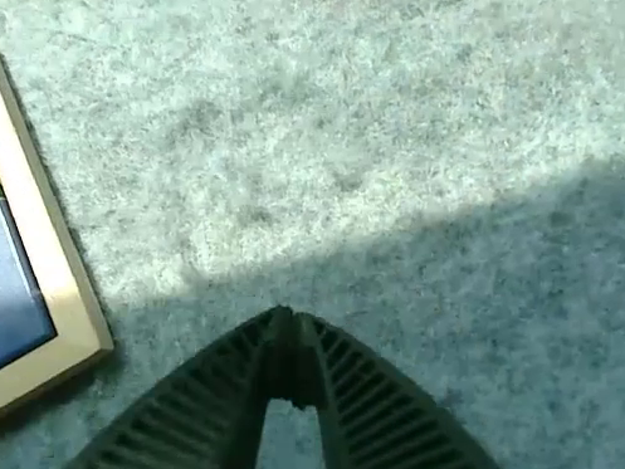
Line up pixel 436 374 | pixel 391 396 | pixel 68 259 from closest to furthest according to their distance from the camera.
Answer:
pixel 391 396, pixel 436 374, pixel 68 259

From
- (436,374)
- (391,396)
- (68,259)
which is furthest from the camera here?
(68,259)

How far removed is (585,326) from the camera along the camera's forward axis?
13.9cm

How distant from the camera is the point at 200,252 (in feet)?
0.532

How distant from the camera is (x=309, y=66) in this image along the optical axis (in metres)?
0.172

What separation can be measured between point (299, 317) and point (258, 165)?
0.057m

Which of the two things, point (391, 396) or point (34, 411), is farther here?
point (34, 411)

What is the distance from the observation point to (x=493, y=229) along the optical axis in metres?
0.150

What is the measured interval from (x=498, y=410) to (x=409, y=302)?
0.110 ft

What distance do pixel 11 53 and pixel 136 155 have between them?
65 mm

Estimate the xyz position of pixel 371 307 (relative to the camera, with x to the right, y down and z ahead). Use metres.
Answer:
(0.016, 0.019, 0.150)

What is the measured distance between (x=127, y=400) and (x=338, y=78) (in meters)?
0.109

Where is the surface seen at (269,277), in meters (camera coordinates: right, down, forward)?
(-0.012, 0.012, 0.157)

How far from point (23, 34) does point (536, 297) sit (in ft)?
0.607

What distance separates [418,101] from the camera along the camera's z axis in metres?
0.163

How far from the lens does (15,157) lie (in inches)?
6.80

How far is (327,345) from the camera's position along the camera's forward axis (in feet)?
0.388

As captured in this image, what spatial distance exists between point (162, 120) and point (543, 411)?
0.441ft

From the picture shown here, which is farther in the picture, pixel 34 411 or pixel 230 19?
pixel 230 19

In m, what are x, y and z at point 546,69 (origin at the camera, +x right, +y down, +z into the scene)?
(0.066, -0.047, 0.158)

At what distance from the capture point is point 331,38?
174 mm

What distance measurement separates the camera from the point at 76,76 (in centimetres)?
18.7

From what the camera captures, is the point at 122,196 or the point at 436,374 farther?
the point at 122,196
